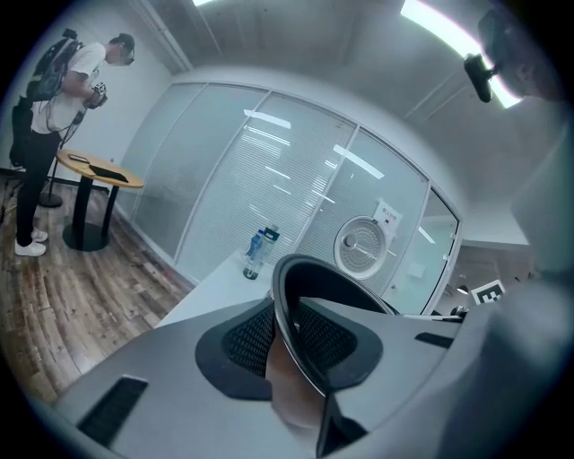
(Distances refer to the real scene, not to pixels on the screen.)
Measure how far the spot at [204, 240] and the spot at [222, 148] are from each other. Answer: 0.98 meters
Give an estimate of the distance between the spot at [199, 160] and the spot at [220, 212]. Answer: 0.65 meters
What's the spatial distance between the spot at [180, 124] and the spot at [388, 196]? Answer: 2.63 meters
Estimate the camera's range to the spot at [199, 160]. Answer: 1.23 meters
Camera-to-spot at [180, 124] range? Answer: 1.22 meters
